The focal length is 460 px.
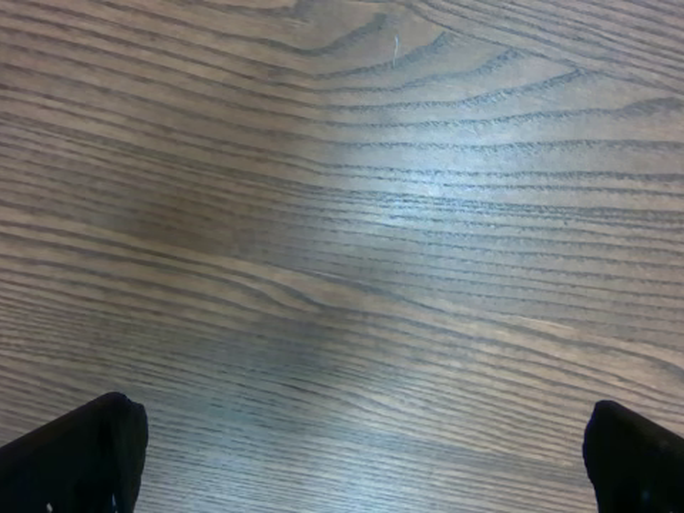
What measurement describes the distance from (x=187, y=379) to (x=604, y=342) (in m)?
0.209

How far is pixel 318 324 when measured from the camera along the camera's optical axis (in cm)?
22.3

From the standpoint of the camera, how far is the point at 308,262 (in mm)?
219

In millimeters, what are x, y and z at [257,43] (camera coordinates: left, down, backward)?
(37, -94, -205)

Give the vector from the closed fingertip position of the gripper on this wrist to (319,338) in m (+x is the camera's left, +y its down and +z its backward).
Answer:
(0.013, 0.006, -0.129)

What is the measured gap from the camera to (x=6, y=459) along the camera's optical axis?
6.7 centimetres

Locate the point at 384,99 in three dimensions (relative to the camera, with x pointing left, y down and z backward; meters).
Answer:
(-0.019, -0.072, -0.210)

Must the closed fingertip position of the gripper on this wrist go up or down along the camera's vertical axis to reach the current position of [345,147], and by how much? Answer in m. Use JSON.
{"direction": "up", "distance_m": 0.084}

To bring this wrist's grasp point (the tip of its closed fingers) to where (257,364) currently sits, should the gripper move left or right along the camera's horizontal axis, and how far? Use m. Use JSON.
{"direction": "left", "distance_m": 0.044}

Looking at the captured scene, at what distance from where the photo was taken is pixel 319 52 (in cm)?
20.6

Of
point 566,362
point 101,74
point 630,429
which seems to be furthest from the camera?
point 566,362

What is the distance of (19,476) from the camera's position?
66mm

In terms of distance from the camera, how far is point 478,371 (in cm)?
22.9

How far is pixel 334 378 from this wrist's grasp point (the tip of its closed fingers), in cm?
13.5

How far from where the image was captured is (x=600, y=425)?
88 millimetres

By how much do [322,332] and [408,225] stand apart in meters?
0.065

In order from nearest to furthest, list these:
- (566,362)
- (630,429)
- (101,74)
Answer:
(630,429), (101,74), (566,362)

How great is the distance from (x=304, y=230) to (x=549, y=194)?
0.118m

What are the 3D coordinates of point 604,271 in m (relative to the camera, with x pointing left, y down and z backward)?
(-0.131, 0.007, -0.224)

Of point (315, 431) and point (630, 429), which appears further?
point (315, 431)

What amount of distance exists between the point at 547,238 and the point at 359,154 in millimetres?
100

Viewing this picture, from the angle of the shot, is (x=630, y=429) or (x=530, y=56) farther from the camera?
(x=530, y=56)

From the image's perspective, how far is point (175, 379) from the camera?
225 mm

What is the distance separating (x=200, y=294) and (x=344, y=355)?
0.074 metres

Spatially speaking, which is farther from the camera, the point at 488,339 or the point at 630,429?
the point at 488,339

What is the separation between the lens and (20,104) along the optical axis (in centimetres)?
20.6

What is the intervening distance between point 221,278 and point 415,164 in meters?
0.105
